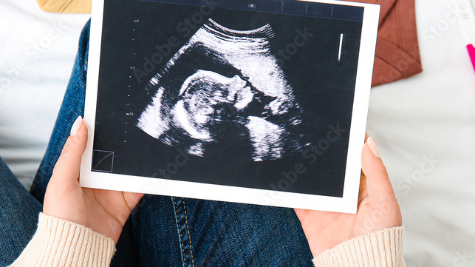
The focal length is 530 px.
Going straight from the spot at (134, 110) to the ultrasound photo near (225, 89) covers 0.071 meters.
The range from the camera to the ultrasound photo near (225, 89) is 0.401 meters.
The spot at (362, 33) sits 0.397 meters from the camera.
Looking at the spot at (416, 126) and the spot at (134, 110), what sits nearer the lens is the spot at (134, 110).
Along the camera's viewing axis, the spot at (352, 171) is 0.405 meters out.
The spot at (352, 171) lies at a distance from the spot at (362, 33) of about 0.104 meters.
